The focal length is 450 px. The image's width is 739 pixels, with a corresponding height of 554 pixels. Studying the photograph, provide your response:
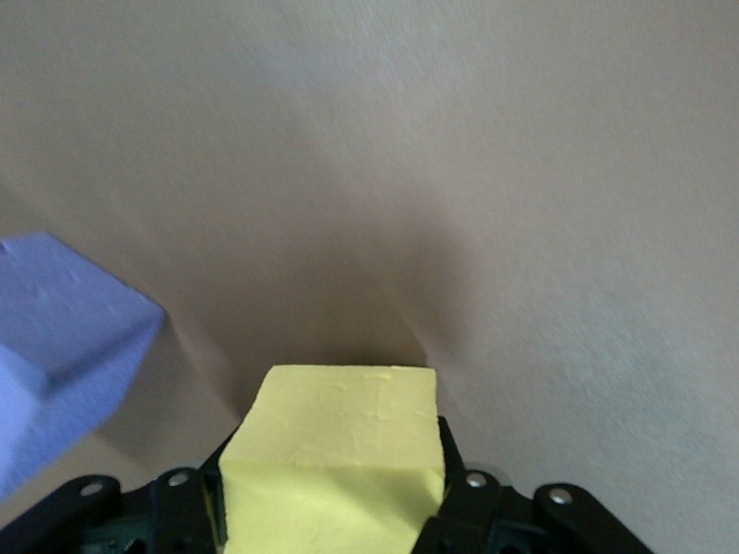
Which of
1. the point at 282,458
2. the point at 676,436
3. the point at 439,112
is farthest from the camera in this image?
the point at 676,436

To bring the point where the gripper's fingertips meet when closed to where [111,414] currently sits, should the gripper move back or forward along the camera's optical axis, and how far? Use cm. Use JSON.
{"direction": "forward", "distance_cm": 3.9}

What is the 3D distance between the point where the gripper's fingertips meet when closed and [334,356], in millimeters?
36

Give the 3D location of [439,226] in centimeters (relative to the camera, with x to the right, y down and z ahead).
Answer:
(2.3, -2.0, 15.9)

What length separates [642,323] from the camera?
0.520 feet

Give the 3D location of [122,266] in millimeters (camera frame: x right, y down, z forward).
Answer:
(-101, -6, 180)

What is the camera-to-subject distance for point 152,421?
0.660 feet

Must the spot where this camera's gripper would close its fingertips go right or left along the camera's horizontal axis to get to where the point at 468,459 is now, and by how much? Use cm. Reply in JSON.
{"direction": "right", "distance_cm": 5.0}

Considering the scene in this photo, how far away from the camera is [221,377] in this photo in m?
0.189

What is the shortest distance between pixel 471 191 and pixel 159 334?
13.8 centimetres

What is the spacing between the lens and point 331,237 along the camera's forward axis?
165 millimetres

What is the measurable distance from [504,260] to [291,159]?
8.4 centimetres

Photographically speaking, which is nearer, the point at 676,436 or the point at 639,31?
the point at 639,31

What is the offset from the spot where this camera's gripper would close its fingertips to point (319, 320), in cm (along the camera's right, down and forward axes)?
(-1.1, -4.7, 1.1)

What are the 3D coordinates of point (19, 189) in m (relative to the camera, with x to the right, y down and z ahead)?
(-0.142, -0.037, 0.178)

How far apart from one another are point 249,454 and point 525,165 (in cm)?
12.4

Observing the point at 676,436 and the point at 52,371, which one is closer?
the point at 52,371

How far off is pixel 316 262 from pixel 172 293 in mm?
62

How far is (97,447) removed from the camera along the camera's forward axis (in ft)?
0.689

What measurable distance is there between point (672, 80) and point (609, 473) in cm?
14.5

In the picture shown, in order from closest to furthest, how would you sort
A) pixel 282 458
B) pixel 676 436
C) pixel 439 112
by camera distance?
pixel 282 458 < pixel 439 112 < pixel 676 436

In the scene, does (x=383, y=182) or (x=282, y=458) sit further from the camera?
(x=383, y=182)

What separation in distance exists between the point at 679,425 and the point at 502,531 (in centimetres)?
10.6

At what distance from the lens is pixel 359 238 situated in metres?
0.164

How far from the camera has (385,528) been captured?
0.403ft

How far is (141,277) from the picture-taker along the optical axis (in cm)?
18.0

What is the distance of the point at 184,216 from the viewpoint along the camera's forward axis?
170mm
